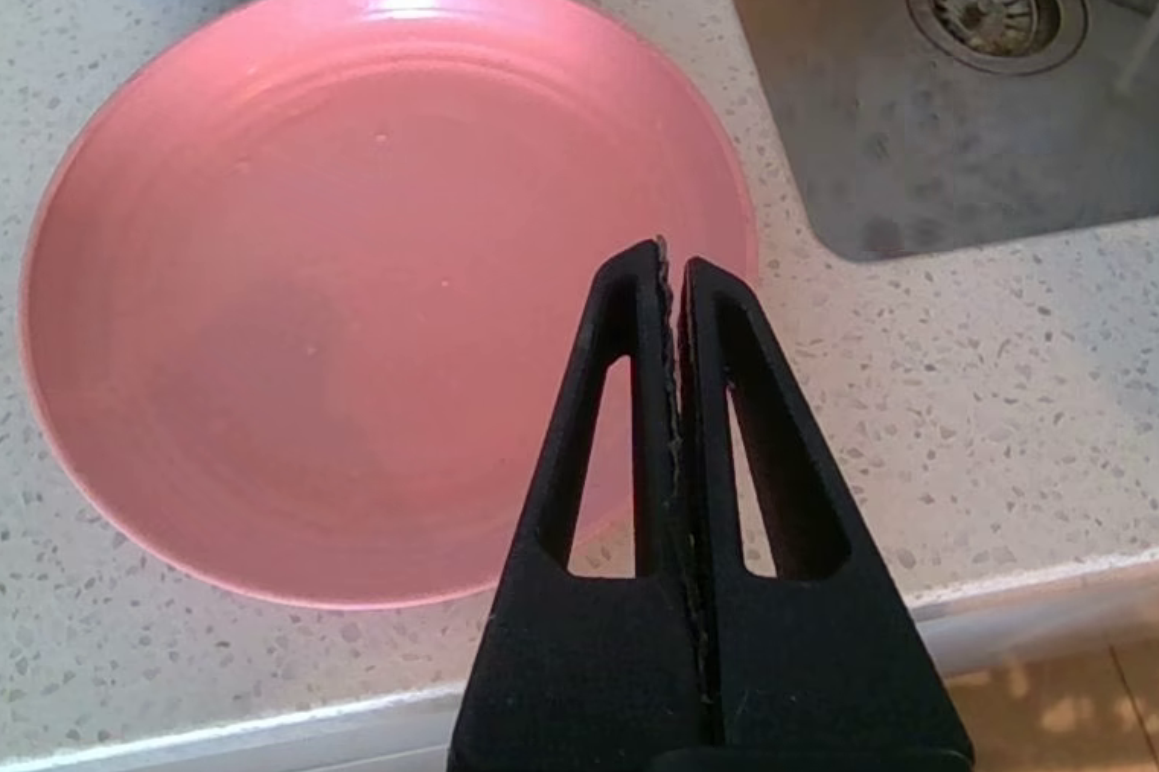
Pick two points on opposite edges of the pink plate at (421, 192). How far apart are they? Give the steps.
Actual span ≈ 20.4 cm
Edges: (135, 538), (579, 4)
Apparent span = sqrt((579 - 135)^2 + (538 - 4)^2) = 694 px
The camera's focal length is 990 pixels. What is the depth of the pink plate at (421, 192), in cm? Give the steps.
Distance = focal length * actual span / apparent span = 990 * 20.4 / 694 = 29.1 cm
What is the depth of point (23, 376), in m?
0.291
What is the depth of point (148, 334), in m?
0.289
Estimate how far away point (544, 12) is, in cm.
31.9
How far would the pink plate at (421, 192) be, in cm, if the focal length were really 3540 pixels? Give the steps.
Distance = focal length * actual span / apparent span = 3540 * 20.4 / 694 = 104.1 cm
